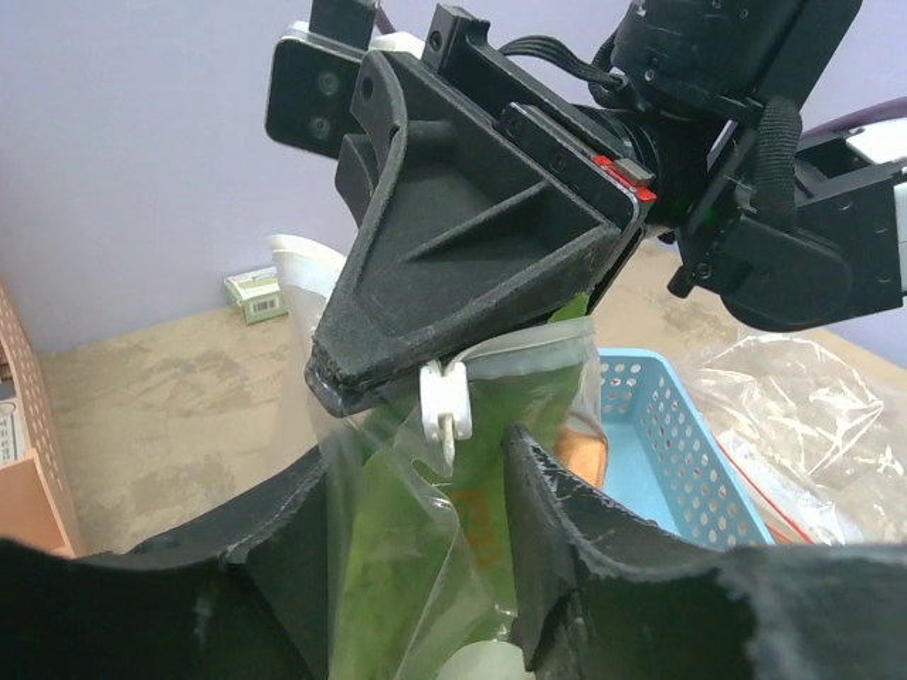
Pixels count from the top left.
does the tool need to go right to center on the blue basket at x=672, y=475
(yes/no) Yes
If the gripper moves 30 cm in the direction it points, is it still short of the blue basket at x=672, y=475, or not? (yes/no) No
